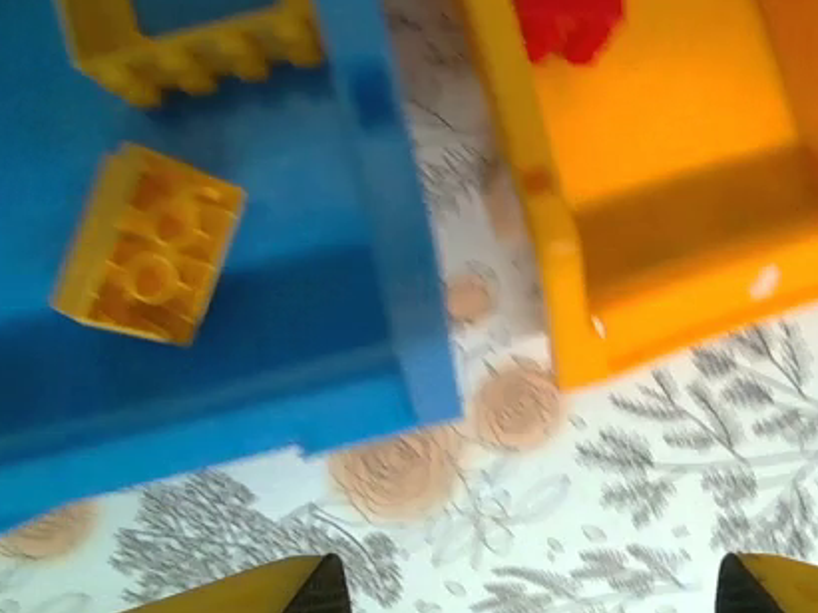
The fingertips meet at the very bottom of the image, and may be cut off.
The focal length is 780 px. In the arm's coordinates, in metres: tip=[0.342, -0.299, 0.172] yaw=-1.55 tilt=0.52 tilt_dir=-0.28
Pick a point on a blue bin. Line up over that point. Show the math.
Blue bin: at (14, 410)
Where the gripper would land: (448, 438)
Gap right in the picture ≈ -0.128 m
Gap up in the picture ≈ 0.013 m
Picture right, in the arm's axes = (cos(yaw), sin(yaw)) = (cos(-1.55), sin(-1.55)) = (0.021, -1.000)
Picture up, in the arm's axes = (-sin(yaw), cos(yaw)) = (1.000, 0.021)
Move = gap right × picture right + gap up × picture up = -0.128 × (0.021, -1.000) + 0.013 × (1.000, 0.021) = (0.010, 0.128) m
New position = tip + move = (0.342, -0.299) + (0.010, 0.128) = (0.352, -0.171) m
Distance to move = √(0.010² + 0.128²) = 0.128 m
Already lined up (within 0.02 m)? 0.128 ≥ 0.02, so no
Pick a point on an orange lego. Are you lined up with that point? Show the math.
Orange lego: at (160, 221)
Where the gripper would land: (448, 438)
Gap right in the picture ≈ -0.080 m
Gap up in the picture ≈ 0.065 m
Picture right, in the arm's axes = (cos(yaw), sin(yaw)) = (cos(-1.55), sin(-1.55)) = (0.021, -1.000)
Picture up, in the arm's axes = (-sin(yaw), cos(yaw)) = (1.000, 0.021)
Move = gap right × picture right + gap up × picture up = -0.080 × (0.021, -1.000) + 0.065 × (1.000, 0.021) = (0.063, 0.081) m
New position = tip + move = (0.342, -0.299) + (0.063, 0.081) = (0.405, -0.218) m
Distance to move = √(0.063² + 0.081²) = 0.103 m
Lined up (within 0.02 m)? 0.103 ≥ 0.02, so no
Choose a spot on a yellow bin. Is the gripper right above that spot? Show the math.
Yellow bin: at (765, 148)
Where the gripper would land: (448, 438)
Gap right in the picture ≈ 0.106 m
Gap up in the picture ≈ 0.094 m
Picture right, in the arm's axes = (cos(yaw), sin(yaw)) = (cos(-1.55), sin(-1.55)) = (0.021, -1.000)
Picture up, in the arm's axes = (-sin(yaw), cos(yaw)) = (1.000, 0.021)
Move = gap right × picture right + gap up × picture up = 0.106 × (0.021, -1.000) + 0.094 × (1.000, 0.021) = (0.096, -0.104) m
New position = tip + move = (0.342, -0.299) + (0.096, -0.104) = (0.438, -0.403) m
Distance to move = √(0.096² + (-0.104)²) = 0.142 m
Lined up (within 0.02 m)? 0.142 ≥ 0.02, so no
